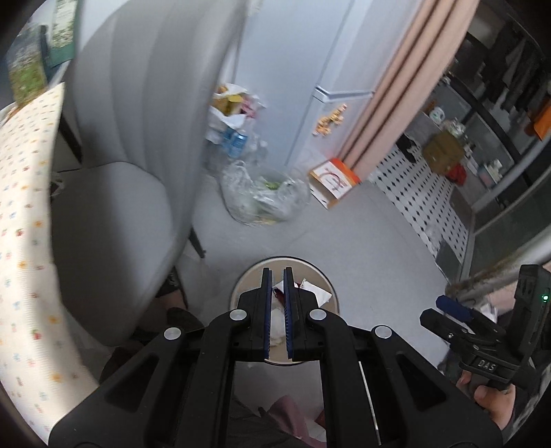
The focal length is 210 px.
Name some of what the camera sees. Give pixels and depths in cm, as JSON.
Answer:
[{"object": "round cream trash bin", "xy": [241, 286], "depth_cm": 42.1}]

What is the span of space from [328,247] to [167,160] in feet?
2.74

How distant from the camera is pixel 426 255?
115.6 centimetres

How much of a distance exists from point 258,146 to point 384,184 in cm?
98.9

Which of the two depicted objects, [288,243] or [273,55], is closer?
[273,55]

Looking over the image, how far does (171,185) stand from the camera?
367mm

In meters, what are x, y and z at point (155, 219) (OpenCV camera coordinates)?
(-0.264, -0.003, 0.414)

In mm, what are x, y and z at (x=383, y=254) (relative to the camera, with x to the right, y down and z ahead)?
(604, 186, 1068)

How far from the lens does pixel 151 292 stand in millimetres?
355

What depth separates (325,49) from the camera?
51.1 centimetres

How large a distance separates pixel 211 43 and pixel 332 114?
0.68m

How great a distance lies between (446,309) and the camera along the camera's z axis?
187 mm

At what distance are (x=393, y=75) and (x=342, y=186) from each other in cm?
66.5

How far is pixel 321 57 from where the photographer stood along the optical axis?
1.772ft

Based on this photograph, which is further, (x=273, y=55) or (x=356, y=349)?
(x=273, y=55)

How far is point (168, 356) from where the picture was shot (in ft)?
0.17

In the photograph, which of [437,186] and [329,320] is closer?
[329,320]

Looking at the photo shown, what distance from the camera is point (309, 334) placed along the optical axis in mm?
70
